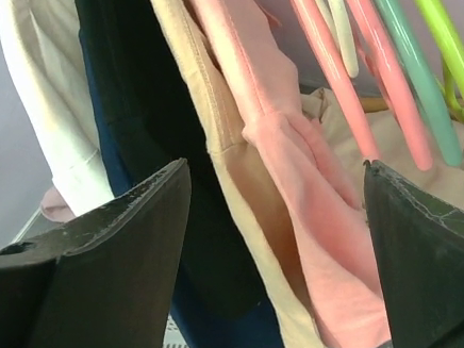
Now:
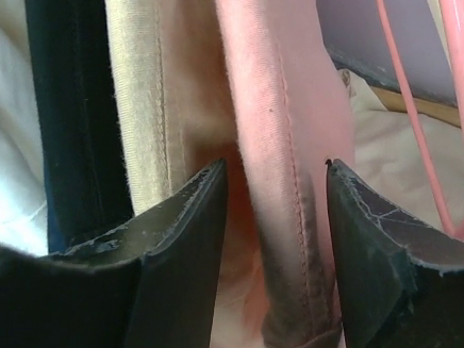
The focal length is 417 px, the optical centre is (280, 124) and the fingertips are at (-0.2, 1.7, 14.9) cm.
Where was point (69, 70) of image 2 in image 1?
[102, 41]
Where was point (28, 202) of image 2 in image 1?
[84, 150]
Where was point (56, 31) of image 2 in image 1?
[93, 24]
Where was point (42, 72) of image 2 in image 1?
[87, 44]
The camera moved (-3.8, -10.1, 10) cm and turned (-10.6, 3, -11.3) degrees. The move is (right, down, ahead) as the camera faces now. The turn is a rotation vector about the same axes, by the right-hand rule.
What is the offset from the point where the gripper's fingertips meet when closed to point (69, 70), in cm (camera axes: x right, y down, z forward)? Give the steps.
In image 1: (102, 41)
Lens distortion: small
Without the rotation = (102, 41) rotated by (10.6, -3, 11.3) degrees = (93, -86)
Parallax in y = -86 - 70 = -156 px
Pixels from centre = -86 - 124 = -210 px
Depth = (focal length · move down - pixels from centre · move ahead) / parallax = (417 · (-10.1) - (-210) · 10) / (-156) = (-4211.7 - (-2100)) / (-156) = -2111.7 / (-156) = 13.5 cm
Right of the camera = (x - centre x) · depth / focal length = (69 - 280) · 13.5 / 417 = -6.8 cm
Down from the camera = (y - centre y) · depth / focal length = (70 - 124) · 13.5 / 417 = -1.7 cm
From the fingertips = (right, down, depth) - fingertips = (-6.8, -1.7, 13.5) - (-0.2, 1.7, 14.9) = (-6.6, -3.4, -1.4) cm
Between the fingers? no
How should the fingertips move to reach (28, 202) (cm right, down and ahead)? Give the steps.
In image 1: (84, 150)
Lens distortion: small
Without the rotation = (84, 150) rotated by (10.6, -3, 11.3) degrees = (60, 30)
Parallax in y = 30 - 202 = -172 px
Pixels from centre = 30 - 124 = -94 px
Depth = (focal length · move down - pixels from centre · move ahead) / parallax = (417 · (-10.1) - (-94) · 10) / (-172) = (-4211.7 - (-940)) / (-172) = -3271.7 / (-172) = 19.0 cm
Right of the camera ≈ -11.7 cm
Down from the camera ≈ 3.6 cm
From the fingertips = (right, down, depth) - fingertips = (-11.7, 3.6, 19.0) - (-0.2, 1.7, 14.9) = (-11.5, 1.9, 4.1) cm
Between the fingers? no
